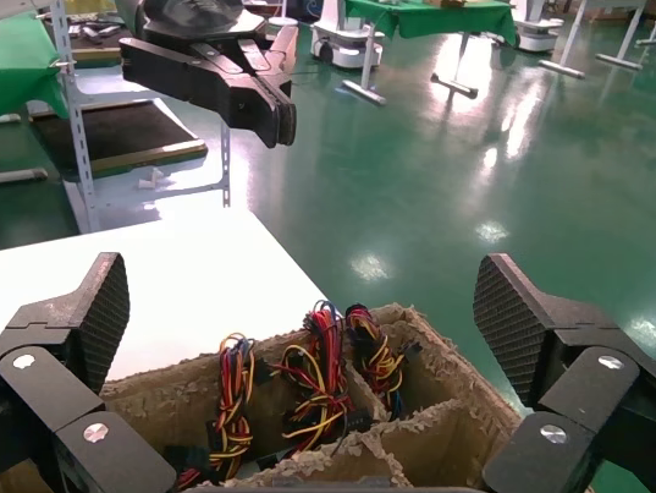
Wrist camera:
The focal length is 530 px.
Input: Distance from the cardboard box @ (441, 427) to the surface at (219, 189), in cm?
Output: 151.3 cm
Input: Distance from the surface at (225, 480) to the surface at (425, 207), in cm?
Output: 220.4 cm
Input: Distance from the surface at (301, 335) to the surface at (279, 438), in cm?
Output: 11.1 cm
